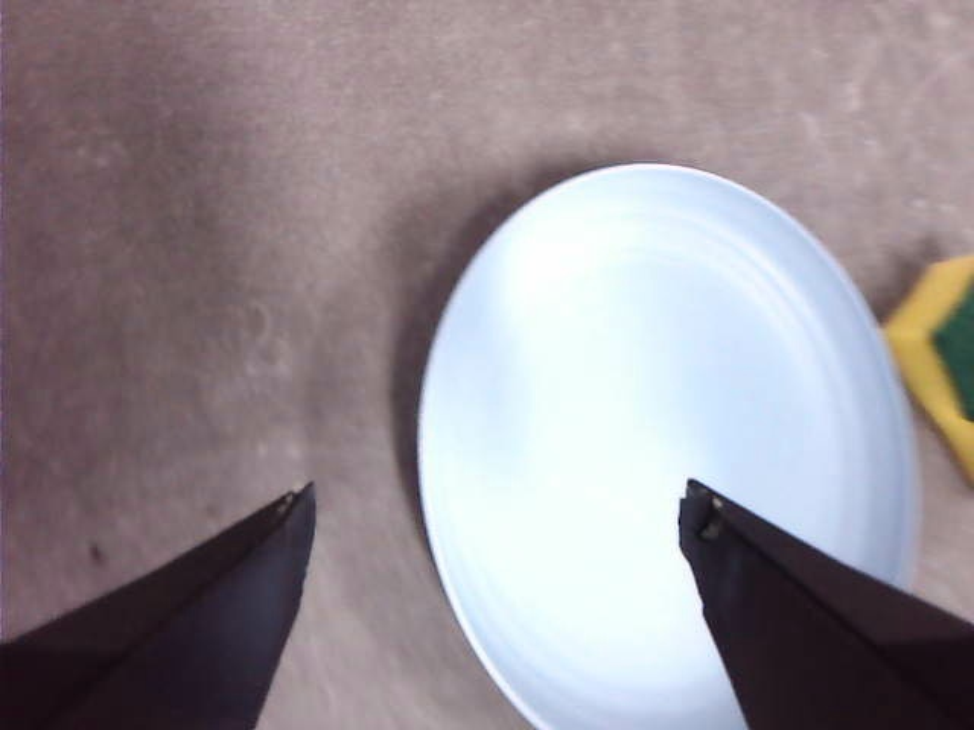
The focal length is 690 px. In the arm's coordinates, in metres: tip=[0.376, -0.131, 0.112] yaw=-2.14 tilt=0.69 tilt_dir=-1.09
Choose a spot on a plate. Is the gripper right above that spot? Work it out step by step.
Plate: at (670, 441)
Spot straight below the gripper: (378, 530)
Error right in the image ≈ 0.108 m
Error up in the image ≈ 0.031 m
Image right, in the arm's axes = (cos(yaw), sin(yaw)) = (cos(-2.14), sin(-2.14)) = (-0.539, -0.842)
Image up, in the arm's axes = (-sin(yaw), cos(yaw)) = (0.842, -0.539)
Move = error right × image right + error up × image up = 0.108 × (-0.539, -0.842) + 0.031 × (0.842, -0.539) = (-0.032, -0.108) m
Goal = tip + move = (0.376, -0.131) + (-0.032, -0.108) = (0.344, -0.239) m
Length of the move = √((-0.032)² + (-0.108)²) = 0.113 m
Lined up (within 0.02 m)? 0.113 ≥ 0.02, so no
